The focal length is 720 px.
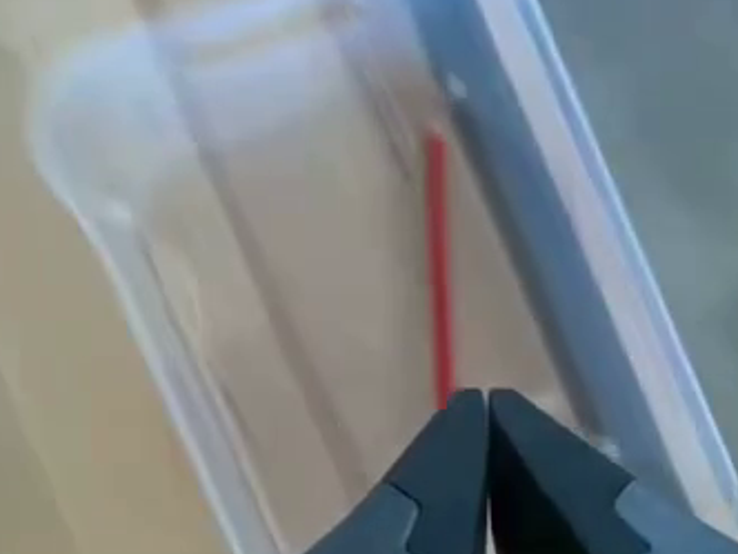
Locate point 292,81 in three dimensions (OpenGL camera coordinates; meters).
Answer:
(-0.026, 0.068, -0.258)

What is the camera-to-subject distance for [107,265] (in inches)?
9.69

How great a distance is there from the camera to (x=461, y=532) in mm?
63

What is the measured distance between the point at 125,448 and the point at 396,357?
9.5 cm

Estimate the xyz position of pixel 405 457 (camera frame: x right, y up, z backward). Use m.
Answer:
(0.004, -0.020, -0.080)

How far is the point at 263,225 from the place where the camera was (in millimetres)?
253

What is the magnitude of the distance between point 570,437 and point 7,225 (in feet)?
0.705

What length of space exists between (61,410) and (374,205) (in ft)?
0.406

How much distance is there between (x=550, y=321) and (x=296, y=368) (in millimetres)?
93

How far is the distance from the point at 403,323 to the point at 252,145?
3.19 inches

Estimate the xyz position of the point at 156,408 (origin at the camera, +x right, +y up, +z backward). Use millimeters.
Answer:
(-70, -44, -244)

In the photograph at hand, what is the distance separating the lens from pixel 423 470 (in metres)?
0.076

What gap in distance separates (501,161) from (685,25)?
25.40 inches

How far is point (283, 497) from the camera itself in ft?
0.810

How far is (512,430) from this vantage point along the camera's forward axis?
87 millimetres

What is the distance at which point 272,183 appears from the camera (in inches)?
10.02

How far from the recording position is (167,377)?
245 mm

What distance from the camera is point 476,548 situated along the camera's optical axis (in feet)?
0.204
